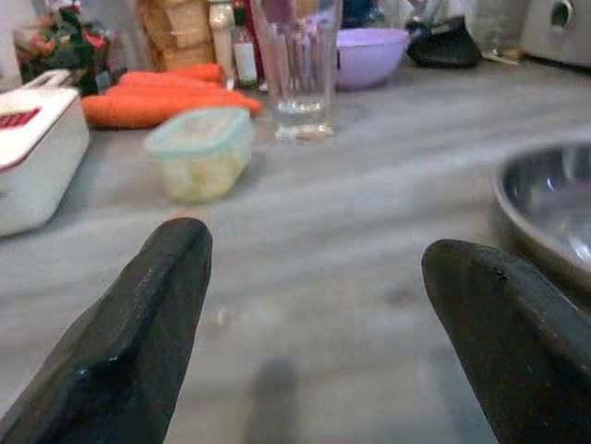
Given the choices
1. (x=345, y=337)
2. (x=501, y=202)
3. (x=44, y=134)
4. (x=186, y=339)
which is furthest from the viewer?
(x=44, y=134)

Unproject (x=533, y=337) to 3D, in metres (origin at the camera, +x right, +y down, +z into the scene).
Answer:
(0.039, 0.019, 0.062)

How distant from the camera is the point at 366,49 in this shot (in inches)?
17.76

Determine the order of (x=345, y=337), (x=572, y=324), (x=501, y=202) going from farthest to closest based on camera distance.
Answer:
(x=501, y=202) → (x=345, y=337) → (x=572, y=324)

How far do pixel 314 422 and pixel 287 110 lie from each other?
276 mm

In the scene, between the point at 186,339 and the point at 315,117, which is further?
the point at 315,117

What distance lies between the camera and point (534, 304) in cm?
6.5

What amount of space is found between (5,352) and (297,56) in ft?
0.925

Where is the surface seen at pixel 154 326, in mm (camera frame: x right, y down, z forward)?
(-24, 18, 63)

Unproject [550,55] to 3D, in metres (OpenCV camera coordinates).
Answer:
(0.357, -0.235, 0.529)

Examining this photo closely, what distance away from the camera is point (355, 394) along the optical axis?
0.448ft

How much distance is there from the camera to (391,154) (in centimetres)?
31.4

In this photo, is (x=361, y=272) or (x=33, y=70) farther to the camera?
(x=33, y=70)

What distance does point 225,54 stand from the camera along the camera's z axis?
0.549 metres

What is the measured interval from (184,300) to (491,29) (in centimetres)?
70.6

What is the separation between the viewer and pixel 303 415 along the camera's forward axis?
132 millimetres

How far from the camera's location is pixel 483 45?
0.604 meters

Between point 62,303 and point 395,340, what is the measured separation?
6.55 inches

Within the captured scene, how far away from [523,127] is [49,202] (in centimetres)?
38.9

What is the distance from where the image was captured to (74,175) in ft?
1.090

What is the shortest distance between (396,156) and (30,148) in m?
0.262

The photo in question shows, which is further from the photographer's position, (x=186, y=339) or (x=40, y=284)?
(x=40, y=284)

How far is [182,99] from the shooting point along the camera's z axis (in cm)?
42.4
